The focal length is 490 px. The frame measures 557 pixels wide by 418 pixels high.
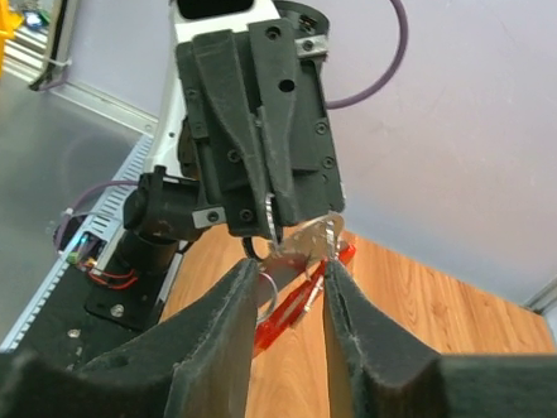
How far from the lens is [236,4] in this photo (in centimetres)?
26.2

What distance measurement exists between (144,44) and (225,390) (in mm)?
761

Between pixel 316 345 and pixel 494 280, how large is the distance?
20.38 inches

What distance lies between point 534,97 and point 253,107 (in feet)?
2.236

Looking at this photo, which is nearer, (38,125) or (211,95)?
(211,95)

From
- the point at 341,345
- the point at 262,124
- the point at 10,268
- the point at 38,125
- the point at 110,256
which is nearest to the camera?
the point at 341,345

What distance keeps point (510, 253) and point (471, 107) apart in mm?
333

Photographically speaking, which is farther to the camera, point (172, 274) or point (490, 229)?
point (490, 229)

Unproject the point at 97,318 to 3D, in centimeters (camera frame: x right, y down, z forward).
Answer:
(-19.4, 11.8, 54.1)

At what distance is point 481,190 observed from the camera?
860 mm

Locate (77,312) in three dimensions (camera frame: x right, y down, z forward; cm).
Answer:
(-21.3, 11.0, 53.6)

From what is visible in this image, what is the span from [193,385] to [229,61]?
0.636ft

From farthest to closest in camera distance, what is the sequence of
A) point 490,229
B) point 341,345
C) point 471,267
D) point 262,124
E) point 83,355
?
point 471,267
point 490,229
point 83,355
point 262,124
point 341,345

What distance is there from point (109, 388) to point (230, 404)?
0.203 ft

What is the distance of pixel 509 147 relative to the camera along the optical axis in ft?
2.641

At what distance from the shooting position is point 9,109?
715 millimetres

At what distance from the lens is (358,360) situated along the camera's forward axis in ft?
0.245

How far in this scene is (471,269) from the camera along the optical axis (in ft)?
3.192

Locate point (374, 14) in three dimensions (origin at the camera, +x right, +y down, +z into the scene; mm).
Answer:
(140, -283, 705)

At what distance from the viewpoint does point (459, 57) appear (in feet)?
2.387

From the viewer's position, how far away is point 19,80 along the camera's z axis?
770 mm

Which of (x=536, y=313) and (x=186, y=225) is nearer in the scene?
(x=186, y=225)

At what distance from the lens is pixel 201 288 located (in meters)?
0.639
